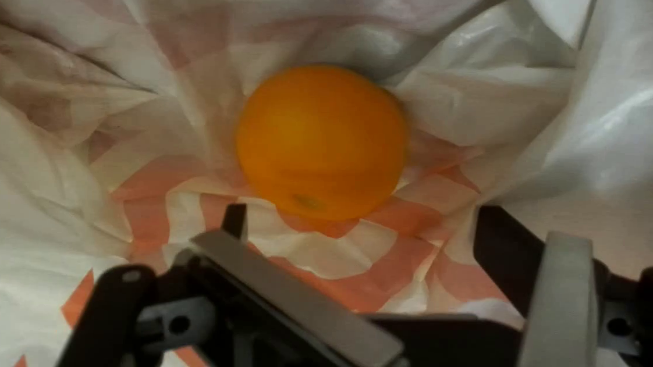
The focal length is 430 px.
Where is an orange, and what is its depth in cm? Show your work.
Pixel: (320, 141)
Endpoints: (244, 107), (398, 181)
Span in the image = √((398 - 244)² + (181 - 107)²) = 171 px
Real span ≈ 8.1 cm
Depth = focal length · real span / span in the image = 430 · 8.1 / 171 = 20.4 cm
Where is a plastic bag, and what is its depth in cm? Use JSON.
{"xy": [518, 100], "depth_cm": 17.1}
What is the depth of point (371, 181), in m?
0.19
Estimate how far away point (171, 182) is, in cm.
26.9
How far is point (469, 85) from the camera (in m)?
0.17
